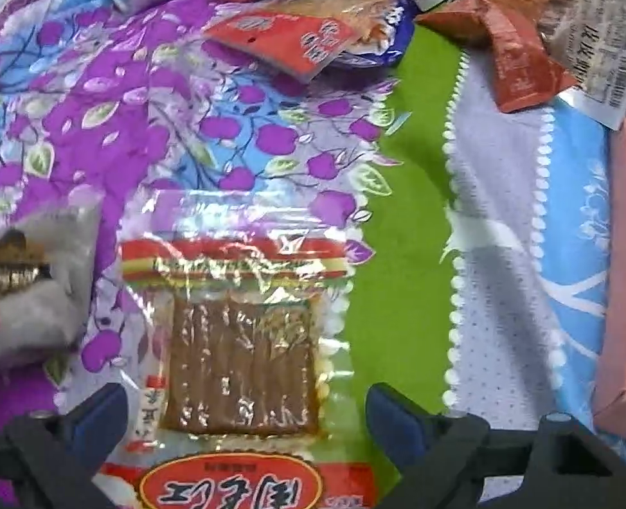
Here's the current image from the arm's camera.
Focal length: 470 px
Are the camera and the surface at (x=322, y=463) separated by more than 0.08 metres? Yes
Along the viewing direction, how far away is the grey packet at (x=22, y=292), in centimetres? ~16.5 centimetres
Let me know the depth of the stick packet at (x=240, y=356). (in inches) ~6.7 inches
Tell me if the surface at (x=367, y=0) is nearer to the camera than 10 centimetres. No
